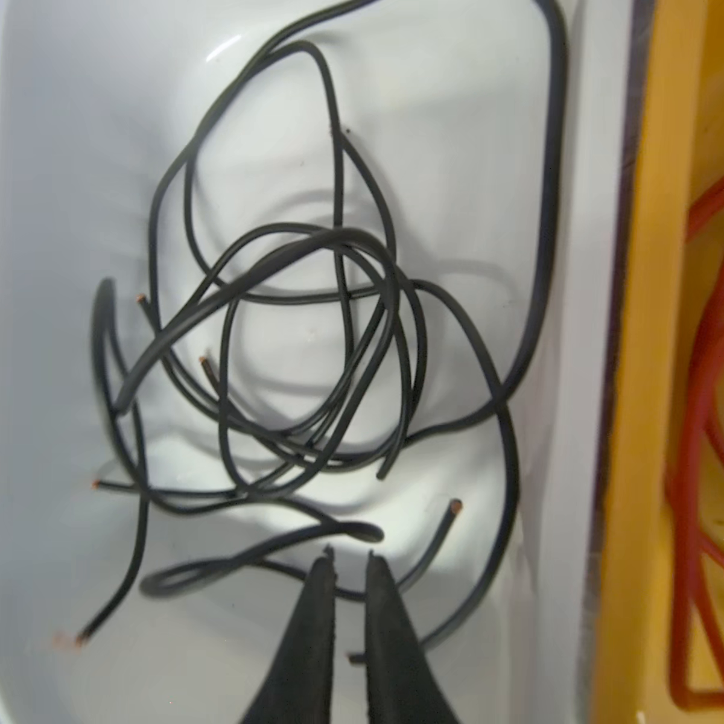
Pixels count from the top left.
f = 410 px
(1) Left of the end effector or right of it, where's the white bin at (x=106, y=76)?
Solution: left
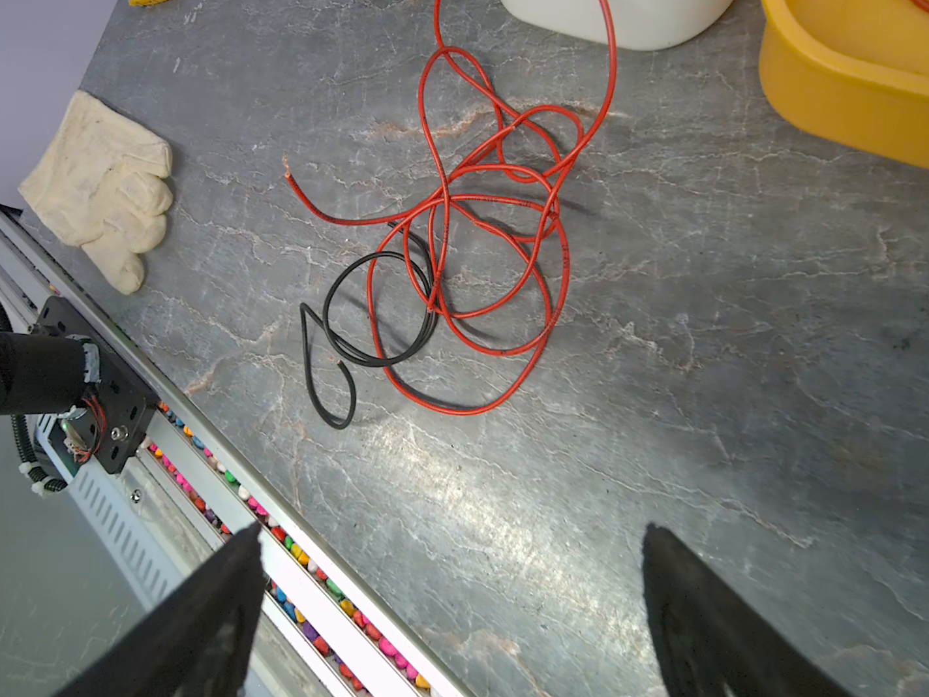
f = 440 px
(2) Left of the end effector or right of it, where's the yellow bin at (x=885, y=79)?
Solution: right
